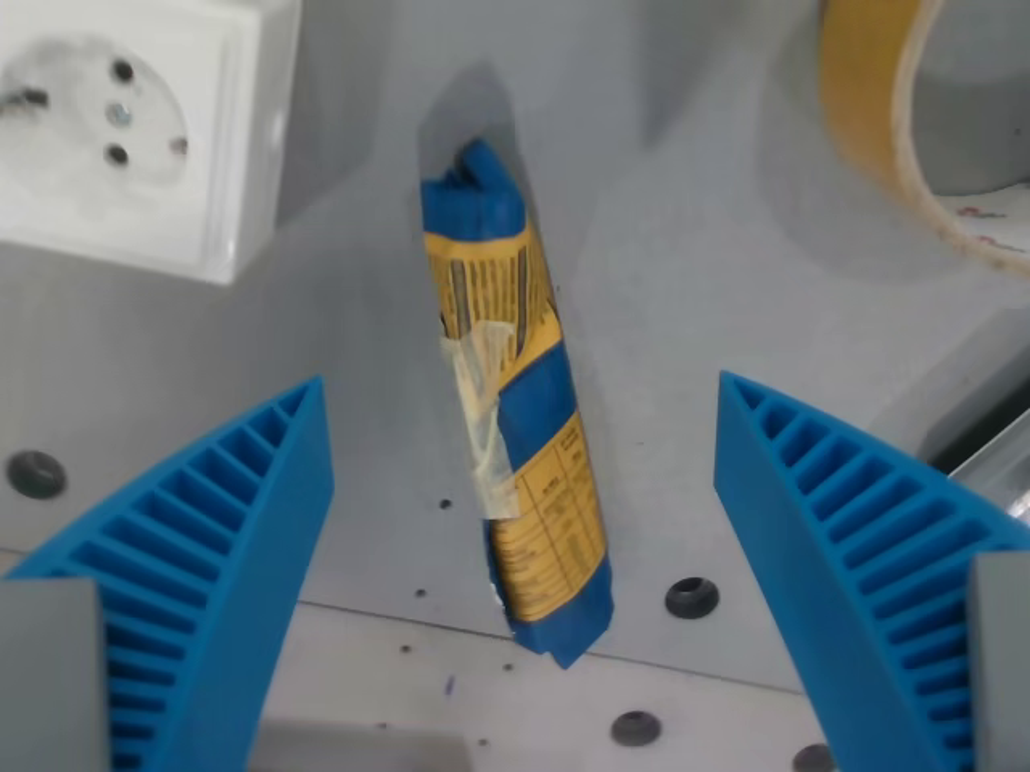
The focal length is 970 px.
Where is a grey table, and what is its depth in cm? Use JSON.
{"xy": [676, 290], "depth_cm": 27.4}
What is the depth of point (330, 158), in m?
0.254
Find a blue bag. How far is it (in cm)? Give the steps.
Position in the image: (509, 406)
Opposite edges: (462, 143), (571, 665)
Span in pixels = √((571 - 462)² + (665 - 143)²) = 533 px
Real span ≈ 15.4 cm
Distance = focal length × real span / span in pixels = 970 × 15.4 / 533 = 28.0 cm
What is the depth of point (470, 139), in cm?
25.2
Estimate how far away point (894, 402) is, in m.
0.293
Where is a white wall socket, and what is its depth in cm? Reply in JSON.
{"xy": [129, 121], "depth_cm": 21.7}
